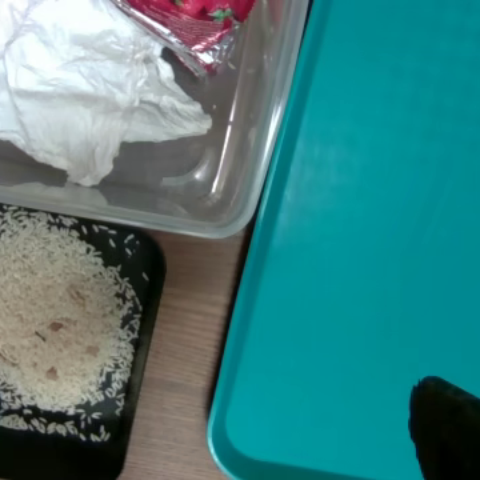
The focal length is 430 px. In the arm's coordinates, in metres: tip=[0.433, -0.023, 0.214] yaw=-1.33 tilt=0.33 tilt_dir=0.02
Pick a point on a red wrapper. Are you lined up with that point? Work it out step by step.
Red wrapper: at (195, 26)
Going straight down, the gripper lands at: (183, 245)
Error right in the picture ≈ 0.006 m
Error up in the picture ≈ 0.138 m
Picture right, in the arm's axes = (cos(yaw), sin(yaw)) = (cos(-1.33), sin(-1.33)) = (0.238, -0.971)
Picture up, in the arm's axes = (-sin(yaw), cos(yaw)) = (0.971, 0.238)
Move = error right × picture right + error up × picture up = 0.006 × (0.238, -0.971) + 0.138 × (0.971, 0.238) = (0.135, 0.027) m
Target = tip + move = (0.433, -0.023) + (0.135, 0.027) = (0.568, 0.004) m
Length of the move = √(0.135² + 0.027²) = 0.138 m
Lined up (within 0.02 m)? 0.138 ≥ 0.02, so no
